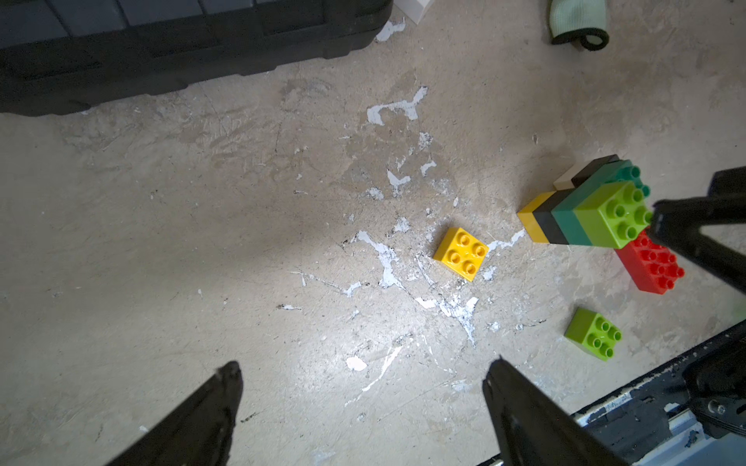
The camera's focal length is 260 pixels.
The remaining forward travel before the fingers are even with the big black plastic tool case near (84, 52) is 10 cm.
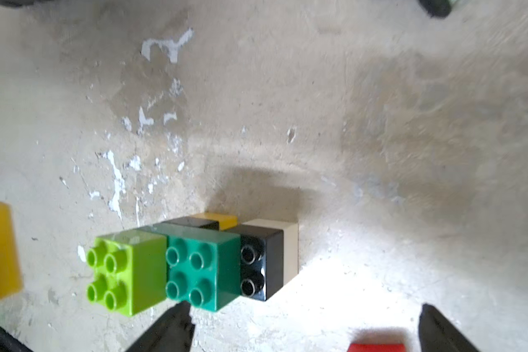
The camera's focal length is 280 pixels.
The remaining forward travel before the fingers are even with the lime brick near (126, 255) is 4 cm.
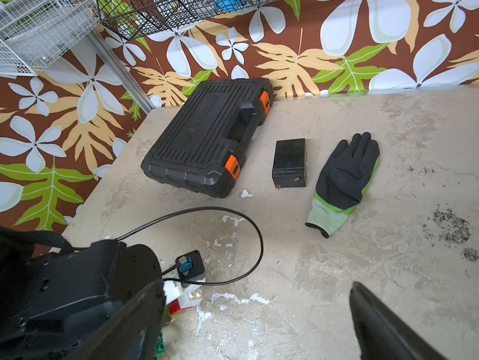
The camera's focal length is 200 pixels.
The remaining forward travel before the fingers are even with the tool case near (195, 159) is 40 cm.
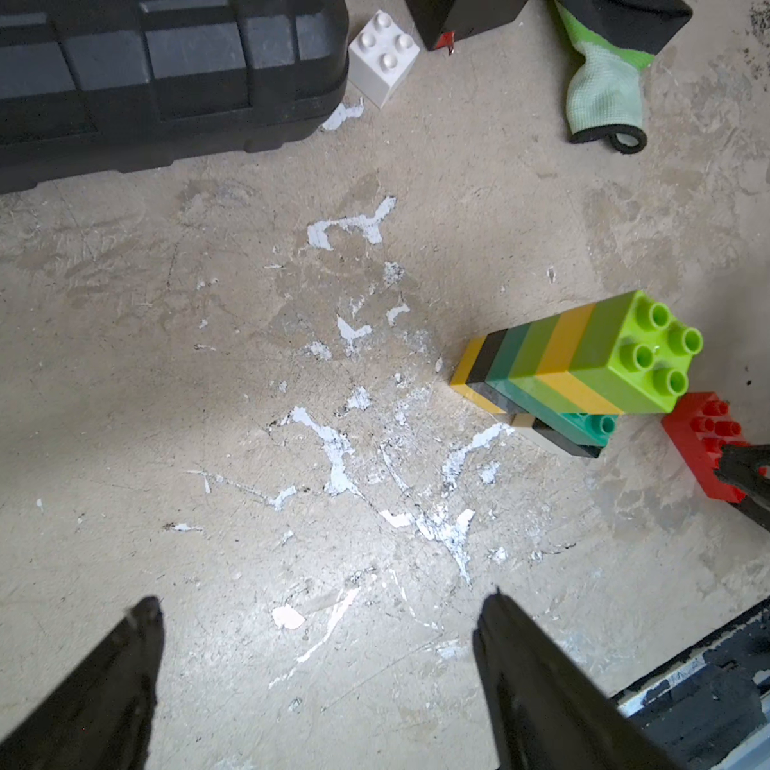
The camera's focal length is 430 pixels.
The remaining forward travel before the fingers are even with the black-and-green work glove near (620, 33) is 29 cm.
